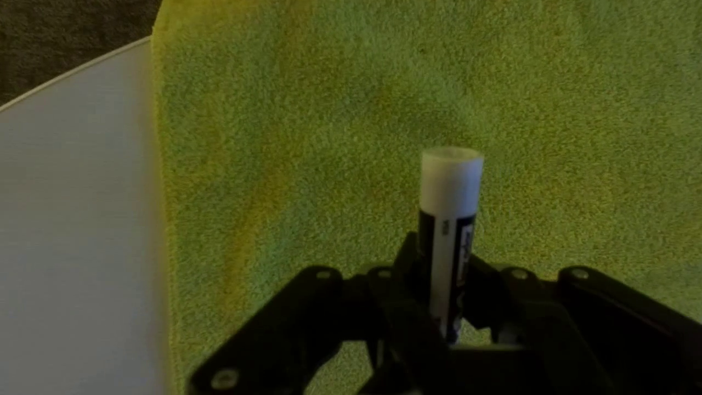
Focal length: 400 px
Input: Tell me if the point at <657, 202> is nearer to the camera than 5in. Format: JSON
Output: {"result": false}
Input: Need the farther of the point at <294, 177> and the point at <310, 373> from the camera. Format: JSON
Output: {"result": "point at <294, 177>"}
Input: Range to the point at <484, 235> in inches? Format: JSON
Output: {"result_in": 9}
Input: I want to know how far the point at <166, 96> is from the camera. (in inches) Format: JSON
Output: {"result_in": 8}
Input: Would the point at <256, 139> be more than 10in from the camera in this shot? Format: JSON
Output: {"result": false}
